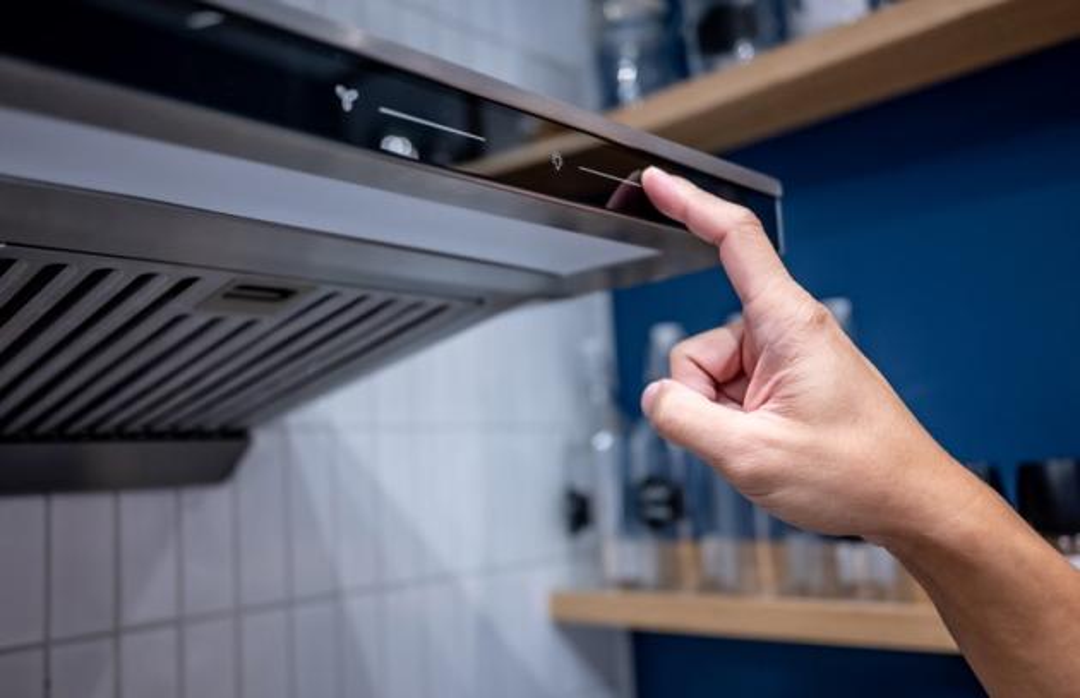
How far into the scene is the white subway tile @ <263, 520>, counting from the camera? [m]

Around 1.610 m.

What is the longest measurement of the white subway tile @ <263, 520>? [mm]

close to 190 mm

